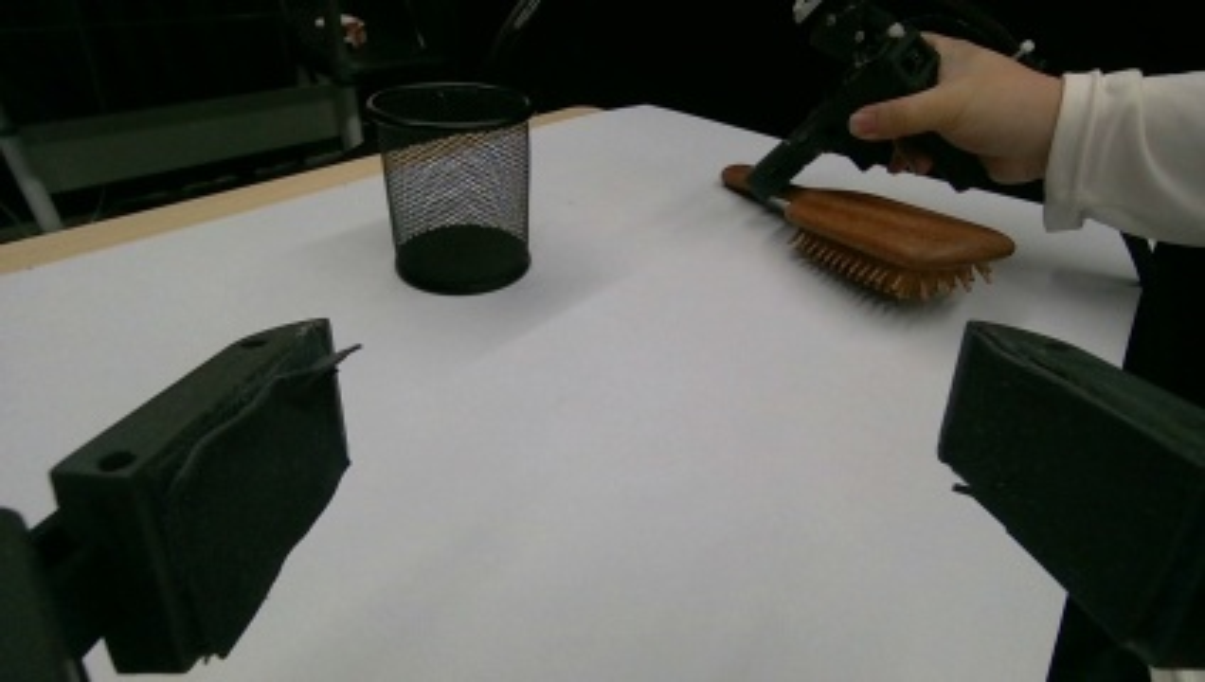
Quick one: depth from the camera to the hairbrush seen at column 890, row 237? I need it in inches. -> About 14.4 in.
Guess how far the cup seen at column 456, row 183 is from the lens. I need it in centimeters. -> About 32.1 cm.
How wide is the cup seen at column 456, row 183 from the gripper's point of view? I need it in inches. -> About 3.0 in.
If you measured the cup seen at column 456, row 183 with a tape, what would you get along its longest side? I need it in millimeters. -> About 126 mm.
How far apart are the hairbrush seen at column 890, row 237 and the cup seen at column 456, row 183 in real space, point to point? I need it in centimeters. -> About 25.3 cm.
